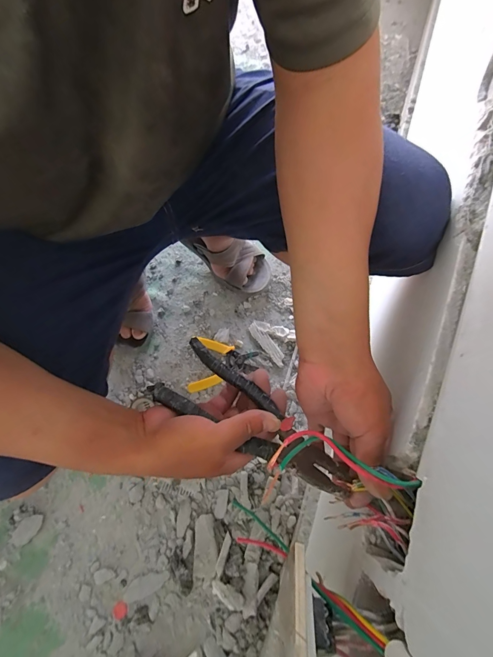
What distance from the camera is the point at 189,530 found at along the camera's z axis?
53.9cm

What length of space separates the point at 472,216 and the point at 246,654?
646 mm

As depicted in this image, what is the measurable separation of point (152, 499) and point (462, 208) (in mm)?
610

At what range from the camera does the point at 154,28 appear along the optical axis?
0.574 ft

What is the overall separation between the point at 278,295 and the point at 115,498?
19.41 inches

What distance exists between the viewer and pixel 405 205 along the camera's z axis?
275 mm

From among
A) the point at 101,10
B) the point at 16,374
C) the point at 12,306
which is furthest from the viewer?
the point at 12,306

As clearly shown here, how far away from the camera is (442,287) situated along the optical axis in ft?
0.935

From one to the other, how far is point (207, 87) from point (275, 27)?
61 mm

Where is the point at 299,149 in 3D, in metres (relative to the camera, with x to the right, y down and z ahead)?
(0.042, -0.142, 0.251)

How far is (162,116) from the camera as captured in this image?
229mm

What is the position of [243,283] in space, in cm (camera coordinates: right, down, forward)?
(-0.5, -9.7, 68.0)

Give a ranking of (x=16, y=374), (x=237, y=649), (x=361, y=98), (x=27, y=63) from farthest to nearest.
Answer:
(x=237, y=649)
(x=16, y=374)
(x=361, y=98)
(x=27, y=63)

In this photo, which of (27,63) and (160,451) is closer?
(27,63)

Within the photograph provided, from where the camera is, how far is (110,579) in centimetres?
53.0

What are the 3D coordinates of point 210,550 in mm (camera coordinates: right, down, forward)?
(-57, 352, 512)

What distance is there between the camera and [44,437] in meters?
0.249

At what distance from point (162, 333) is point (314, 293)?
466 mm

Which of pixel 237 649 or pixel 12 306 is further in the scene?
pixel 237 649

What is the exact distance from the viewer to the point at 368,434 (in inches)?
10.07

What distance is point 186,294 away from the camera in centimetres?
69.9

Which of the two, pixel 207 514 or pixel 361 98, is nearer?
pixel 361 98

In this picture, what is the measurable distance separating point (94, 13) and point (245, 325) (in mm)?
529
